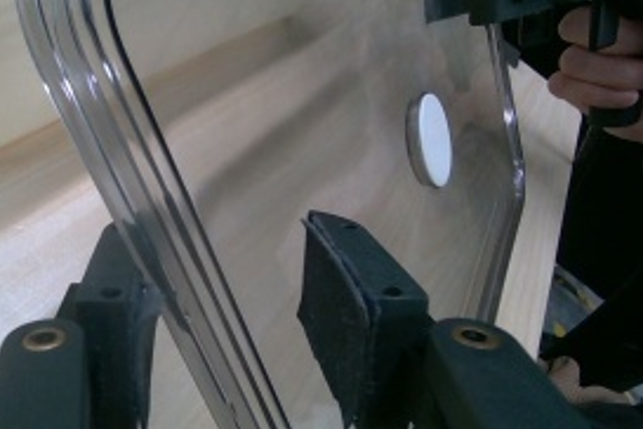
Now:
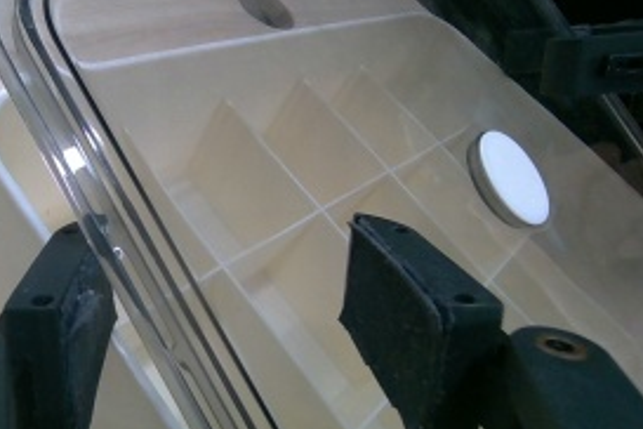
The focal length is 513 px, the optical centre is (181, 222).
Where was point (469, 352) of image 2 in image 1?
on the gripper
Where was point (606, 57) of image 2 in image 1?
moved
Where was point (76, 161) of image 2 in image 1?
moved
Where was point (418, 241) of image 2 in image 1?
on the gripper
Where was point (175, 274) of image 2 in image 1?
moved
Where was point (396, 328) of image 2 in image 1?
on the gripper
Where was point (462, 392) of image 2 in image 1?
on the gripper
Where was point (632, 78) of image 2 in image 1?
moved
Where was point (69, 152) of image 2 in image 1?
moved
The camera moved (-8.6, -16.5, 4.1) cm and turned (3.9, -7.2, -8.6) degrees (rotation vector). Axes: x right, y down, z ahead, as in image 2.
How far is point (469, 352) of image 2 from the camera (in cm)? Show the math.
In image 1: it moves with the camera, so can't triangulate
Estimated depth: about 7.0 cm
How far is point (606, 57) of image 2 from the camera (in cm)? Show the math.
In image 1: it moved, so can't triangulate
Estimated depth: about 20.2 cm
